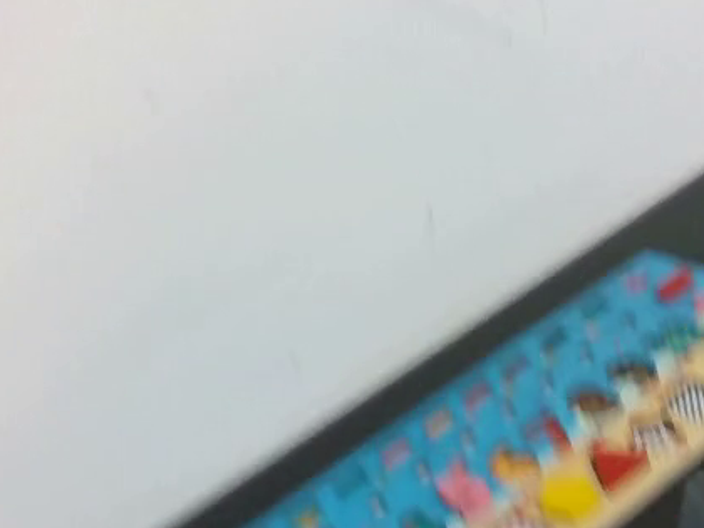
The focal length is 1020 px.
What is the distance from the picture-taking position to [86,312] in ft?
2.235

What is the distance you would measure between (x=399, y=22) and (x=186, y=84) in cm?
17.5

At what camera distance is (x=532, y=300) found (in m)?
0.844

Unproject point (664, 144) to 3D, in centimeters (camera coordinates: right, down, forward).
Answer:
(28.9, -11.0, 94.6)

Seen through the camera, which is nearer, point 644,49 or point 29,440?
point 29,440

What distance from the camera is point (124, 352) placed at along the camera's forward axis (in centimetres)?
70.4

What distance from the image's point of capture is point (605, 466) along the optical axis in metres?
0.629

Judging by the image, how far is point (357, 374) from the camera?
2.685 ft

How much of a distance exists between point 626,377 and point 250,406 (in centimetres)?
27.7

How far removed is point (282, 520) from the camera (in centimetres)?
68.9

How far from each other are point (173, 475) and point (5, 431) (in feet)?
0.427

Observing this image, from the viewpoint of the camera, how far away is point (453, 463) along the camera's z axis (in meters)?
0.679

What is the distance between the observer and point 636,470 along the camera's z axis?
618 mm

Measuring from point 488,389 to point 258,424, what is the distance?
178mm

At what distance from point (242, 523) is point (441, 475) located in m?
0.143

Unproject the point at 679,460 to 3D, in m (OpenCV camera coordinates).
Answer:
(0.199, 0.120, 0.618)

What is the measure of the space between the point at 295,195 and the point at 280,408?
0.550 feet

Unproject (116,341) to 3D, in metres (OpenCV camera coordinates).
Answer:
(-0.161, 0.053, 0.699)

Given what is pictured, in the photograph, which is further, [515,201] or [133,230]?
[515,201]

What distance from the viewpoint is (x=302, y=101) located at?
2.387 ft
